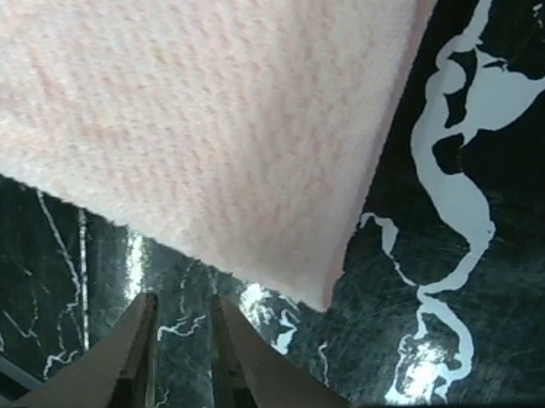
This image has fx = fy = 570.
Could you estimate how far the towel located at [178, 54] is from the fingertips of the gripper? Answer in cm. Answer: Around 6.4 cm, I'd say.
